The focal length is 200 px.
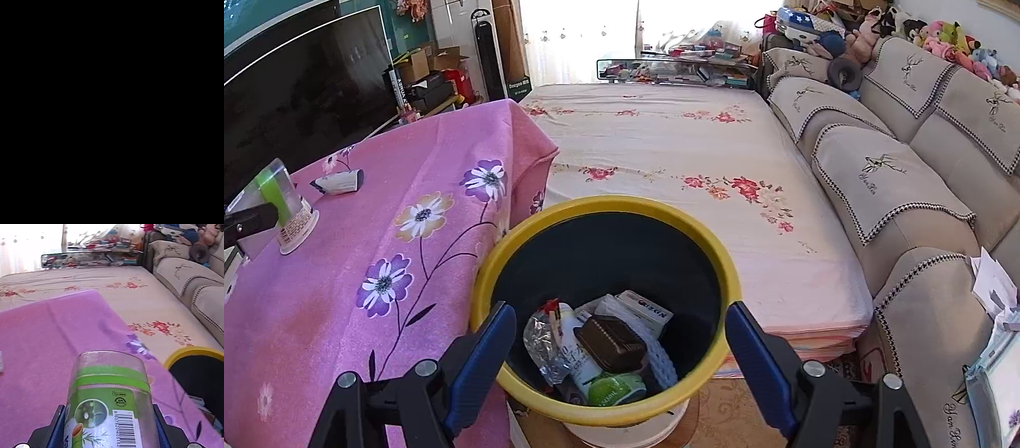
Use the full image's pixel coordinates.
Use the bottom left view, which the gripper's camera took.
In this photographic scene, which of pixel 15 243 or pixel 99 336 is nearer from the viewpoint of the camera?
pixel 99 336

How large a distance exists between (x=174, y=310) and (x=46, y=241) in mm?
1905

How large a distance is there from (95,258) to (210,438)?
243.1 centimetres

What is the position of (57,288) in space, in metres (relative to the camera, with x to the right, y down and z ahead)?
(-0.501, -0.450, 1.755)

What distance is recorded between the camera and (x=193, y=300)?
4.805ft

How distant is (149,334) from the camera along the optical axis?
4.113 feet

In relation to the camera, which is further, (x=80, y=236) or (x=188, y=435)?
(x=80, y=236)

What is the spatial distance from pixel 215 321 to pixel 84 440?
136.3cm

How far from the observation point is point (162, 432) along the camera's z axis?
85mm

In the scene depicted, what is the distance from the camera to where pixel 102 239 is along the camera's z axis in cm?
247.0

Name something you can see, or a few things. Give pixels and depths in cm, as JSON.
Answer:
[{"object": "pink flowered tablecloth", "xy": [30, 344], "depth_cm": 30.4}]

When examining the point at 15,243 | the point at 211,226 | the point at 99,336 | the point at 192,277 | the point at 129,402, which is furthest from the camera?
the point at 15,243

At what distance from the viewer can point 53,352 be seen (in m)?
0.296

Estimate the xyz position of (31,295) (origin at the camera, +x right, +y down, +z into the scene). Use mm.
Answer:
(-701, -370, 1620)

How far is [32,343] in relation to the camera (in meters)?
0.308

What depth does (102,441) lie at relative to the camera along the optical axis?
0.244 feet

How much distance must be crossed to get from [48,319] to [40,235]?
247.2 centimetres

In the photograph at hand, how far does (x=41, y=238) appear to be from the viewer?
2.295m
